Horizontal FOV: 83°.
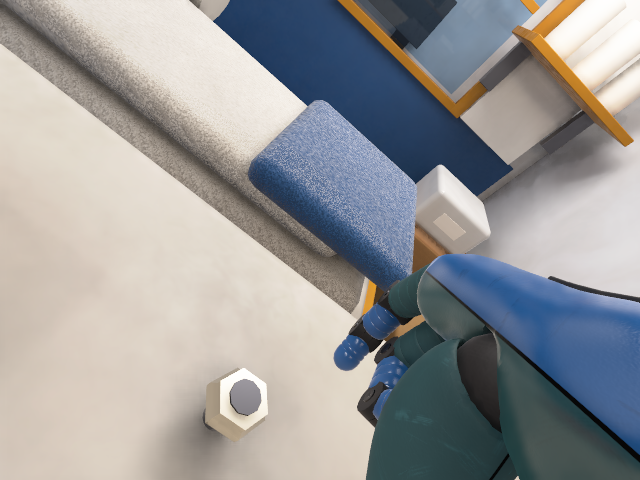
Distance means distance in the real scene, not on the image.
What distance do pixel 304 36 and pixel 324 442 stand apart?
2.287 meters

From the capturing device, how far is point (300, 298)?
18.43 inches

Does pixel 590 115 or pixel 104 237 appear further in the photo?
pixel 590 115

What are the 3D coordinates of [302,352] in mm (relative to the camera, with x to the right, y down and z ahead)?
(-20, 130, 420)

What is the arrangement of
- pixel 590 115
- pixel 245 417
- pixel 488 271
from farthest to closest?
pixel 590 115 > pixel 245 417 > pixel 488 271

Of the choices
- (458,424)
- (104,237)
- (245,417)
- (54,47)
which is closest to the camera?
(458,424)

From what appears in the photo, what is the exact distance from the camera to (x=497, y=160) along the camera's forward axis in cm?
228.8

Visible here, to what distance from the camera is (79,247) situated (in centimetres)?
33.1

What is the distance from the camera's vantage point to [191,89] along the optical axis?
898mm

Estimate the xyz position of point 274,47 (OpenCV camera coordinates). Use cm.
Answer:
(-28.0, -118.6, 223.7)

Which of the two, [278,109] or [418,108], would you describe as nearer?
[278,109]

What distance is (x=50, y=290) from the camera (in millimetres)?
297

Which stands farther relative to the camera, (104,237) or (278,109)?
(278,109)

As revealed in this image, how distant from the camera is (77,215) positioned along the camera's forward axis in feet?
1.140

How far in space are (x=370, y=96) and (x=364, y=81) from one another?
0.096m

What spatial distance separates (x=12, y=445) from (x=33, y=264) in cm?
13.6

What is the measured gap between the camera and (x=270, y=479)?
317 millimetres

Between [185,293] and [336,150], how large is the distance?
817mm

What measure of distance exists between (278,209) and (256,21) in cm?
179.8

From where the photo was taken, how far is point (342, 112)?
2356 millimetres

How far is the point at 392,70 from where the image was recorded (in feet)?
7.049

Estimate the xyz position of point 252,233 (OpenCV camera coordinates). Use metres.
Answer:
(-0.170, -0.016, 0.914)

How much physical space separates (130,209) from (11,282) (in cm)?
12.9
